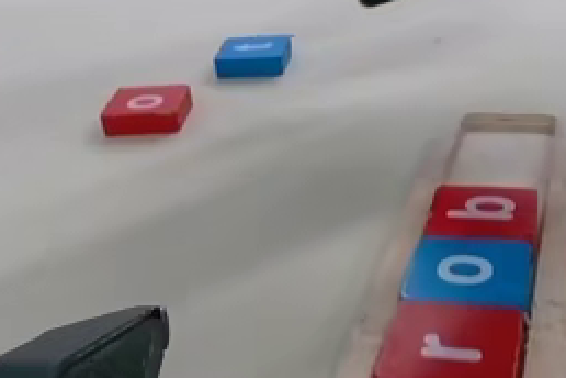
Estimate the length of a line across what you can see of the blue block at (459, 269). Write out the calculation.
Real size: about 3.0 cm
Opposite edges: (411, 265), (531, 277)
Size in the image = sqrt((531 - 411)^2 + (277 - 265)^2) = 121 px
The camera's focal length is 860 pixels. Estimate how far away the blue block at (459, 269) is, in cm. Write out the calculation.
Depth = focal length * real size / size in the image = 860 * 3.0 / 121 = 21.3 cm
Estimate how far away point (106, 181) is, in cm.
29.8
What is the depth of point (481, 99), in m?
0.332
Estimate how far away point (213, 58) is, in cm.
39.7
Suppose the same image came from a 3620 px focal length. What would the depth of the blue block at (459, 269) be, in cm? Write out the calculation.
Depth = focal length * real size / size in the image = 3620 * 3.0 / 121 = 89.8 cm
